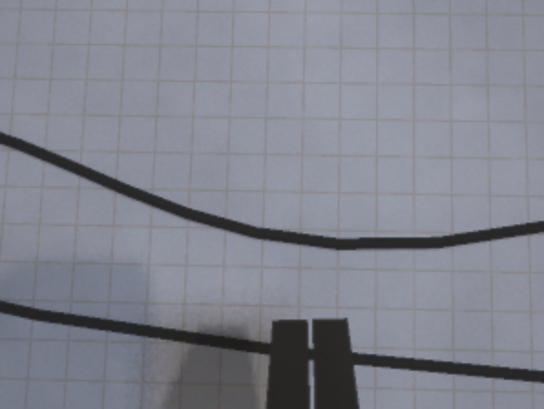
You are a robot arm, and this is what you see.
Q1. distance from camera to the point at (30,94)?
A1. 21 centimetres

Q2. 15 centimetres: is the point at (491,50) farther than that from the camera?
A2. yes

Q3. What's the spatial distance between the point at (491,50) and the point at (30,94)?
A3. 14 centimetres

Q4. How far does the camera sit from the point at (50,22)?
A4. 21 centimetres

Q5. please estimate depth for the point at (378,128)
A5. 20 centimetres

Q6. Depth of the point at (464,307) from the viewer?
A6. 20 centimetres

Q7. Estimate, in the real 3D scene, the distance from the point at (50,22) to the point at (464,307).
A7. 15 centimetres

